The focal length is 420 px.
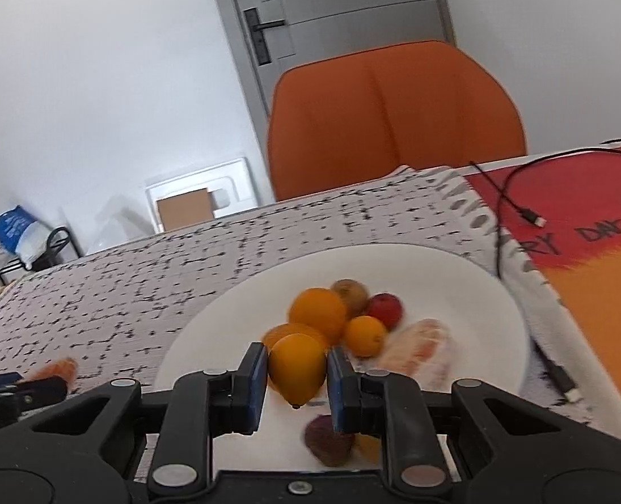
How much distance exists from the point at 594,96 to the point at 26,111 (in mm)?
2124

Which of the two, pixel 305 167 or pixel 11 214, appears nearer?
pixel 305 167

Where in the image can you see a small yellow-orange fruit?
[297, 362]

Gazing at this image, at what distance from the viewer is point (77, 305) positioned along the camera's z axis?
0.422 meters

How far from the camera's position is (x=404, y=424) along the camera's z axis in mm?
73

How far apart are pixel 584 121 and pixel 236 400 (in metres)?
1.082

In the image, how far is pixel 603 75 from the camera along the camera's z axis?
0.708m

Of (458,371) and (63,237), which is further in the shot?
(63,237)

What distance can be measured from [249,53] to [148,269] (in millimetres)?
1330

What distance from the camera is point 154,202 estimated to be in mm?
1755

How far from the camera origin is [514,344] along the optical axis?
184mm

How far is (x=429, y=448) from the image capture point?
0.065 m

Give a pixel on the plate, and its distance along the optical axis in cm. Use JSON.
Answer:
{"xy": [220, 321], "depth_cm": 27.8}

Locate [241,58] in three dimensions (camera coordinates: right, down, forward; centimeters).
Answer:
(-26.8, -76.1, 152.5)

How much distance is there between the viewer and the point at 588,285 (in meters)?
0.259

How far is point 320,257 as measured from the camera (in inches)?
12.10

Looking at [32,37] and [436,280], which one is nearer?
[436,280]

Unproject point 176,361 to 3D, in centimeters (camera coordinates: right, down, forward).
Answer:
(-8.0, 6.6, 24.1)

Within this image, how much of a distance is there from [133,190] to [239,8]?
2.973 ft
